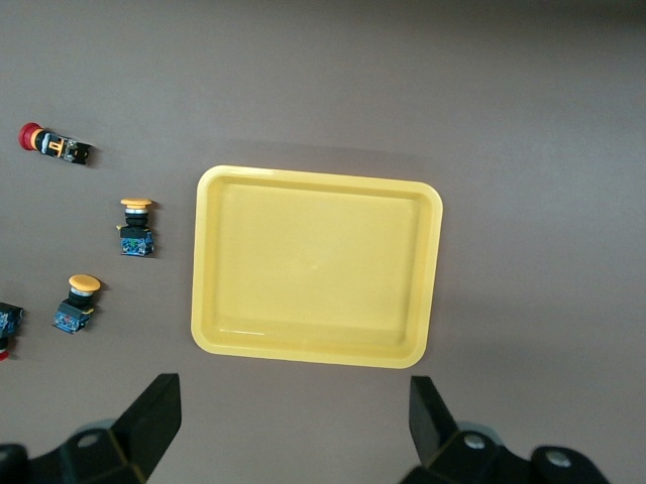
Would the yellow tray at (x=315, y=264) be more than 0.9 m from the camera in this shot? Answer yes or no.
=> No.
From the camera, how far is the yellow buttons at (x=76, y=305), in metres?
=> 0.548 m.
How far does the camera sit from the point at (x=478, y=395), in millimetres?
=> 587 mm.
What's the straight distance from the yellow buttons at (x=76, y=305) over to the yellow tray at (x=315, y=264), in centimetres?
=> 34.3 cm.
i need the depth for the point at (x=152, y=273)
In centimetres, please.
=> 56.9 cm.
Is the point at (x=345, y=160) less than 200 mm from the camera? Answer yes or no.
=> No.
